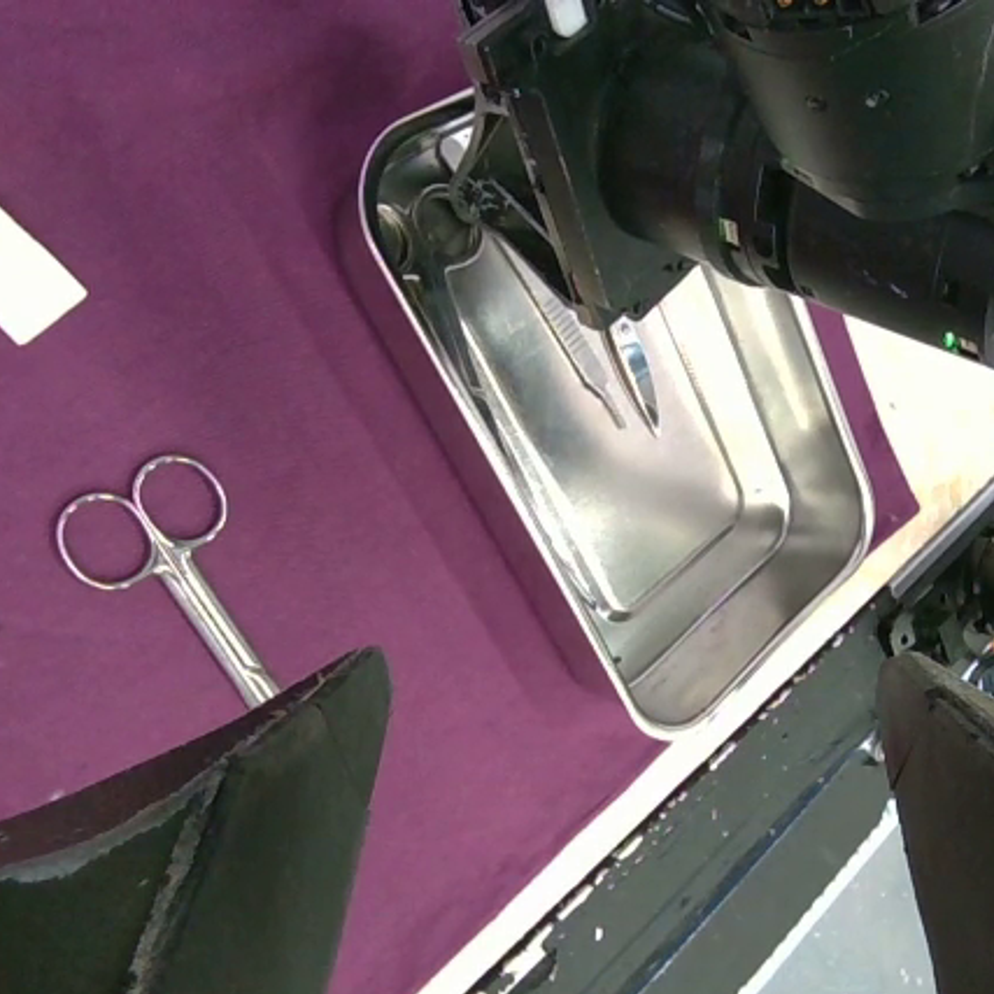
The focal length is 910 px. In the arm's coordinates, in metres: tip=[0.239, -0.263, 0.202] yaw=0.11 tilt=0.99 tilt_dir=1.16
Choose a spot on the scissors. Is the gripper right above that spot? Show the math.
Scissors: pixel (168, 559)
Where the gripper would land: (300, 593)
Gap right in the image: about -0.040 m
Gap up in the image: about 0.013 m
Image right, in the arm's axes = (cos(yaw), sin(yaw)) = (cos(0.11), sin(0.11)) = (0.994, 0.110)
Image up, in the arm's axes = (-sin(yaw), cos(yaw)) = (-0.110, 0.994)
Move = gap right * image right + gap up * image up = -0.040 * (0.994, 0.110) + 0.013 * (-0.110, 0.994) = (-0.041, 0.009) m
New position = tip + move = (0.239, -0.263) + (-0.041, 0.009) = (0.198, -0.254) m
Length of the move = sqrt((-0.041)^2 + 0.009^2) = 0.042 m
Lined up (within 0.02 m)? 0.042 >= 0.02, so no
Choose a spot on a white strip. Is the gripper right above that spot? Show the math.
White strip: pixel (3, 268)
Where the gripper would land: (300, 593)
Gap right in the image: about -0.079 m
Gap up in the image: about 0.094 m
Image right, in the arm's axes = (cos(yaw), sin(yaw)) = (cos(0.11), sin(0.11)) = (0.994, 0.110)
Image up, in the arm's axes = (-sin(yaw), cos(yaw)) = (-0.110, 0.994)
Move = gap right * image right + gap up * image up = -0.079 * (0.994, 0.110) + 0.094 * (-0.110, 0.994) = (-0.089, 0.085) m
New position = tip + move = (0.239, -0.263) + (-0.089, 0.085) = (0.150, -0.178) m
Length of the move = sqrt((-0.089)^2 + 0.085^2) = 0.123 m
Lined up (within 0.02 m)? 0.123 >= 0.02, so no
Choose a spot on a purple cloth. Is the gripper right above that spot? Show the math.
Purple cloth: pixel (175, 145)
Where the gripper would land: (300, 593)
Gap right in the image: about -0.036 m
Gap up in the image: about 0.137 m
Image right, in the arm's axes = (cos(yaw), sin(yaw)) = (cos(0.11), sin(0.11)) = (0.994, 0.110)
Image up, in the arm's axes = (-sin(yaw), cos(yaw)) = (-0.110, 0.994)
Move = gap right * image right + gap up * image up = -0.036 * (0.994, 0.110) + 0.137 * (-0.110, 0.994) = (-0.051, 0.132) m
New position = tip + move = (0.239, -0.263) + (-0.051, 0.132) = (0.188, -0.131) m
Length of the move = sqrt((-0.051)^2 + 0.132^2) = 0.142 m
Lined up (within 0.02 m)? 0.142 >= 0.02, so no
